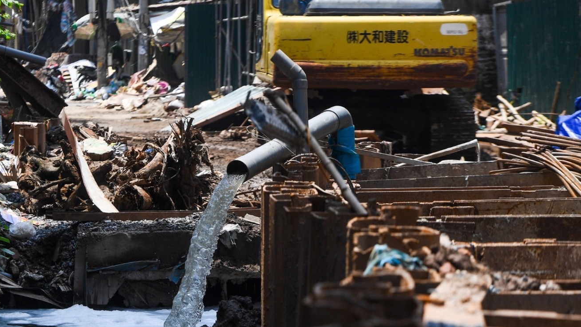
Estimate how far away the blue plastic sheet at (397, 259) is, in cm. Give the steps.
Edge pixels: (363, 273), (424, 266)
Real size ≈ 21.0 cm
Apparent size = √((424 − 363)² + (273 − 266)²) = 61 px
Focal length ≈ 1790 px
Distance = focal length × real size / apparent size = 1790 × 21.0 / 61 = 616.2 cm
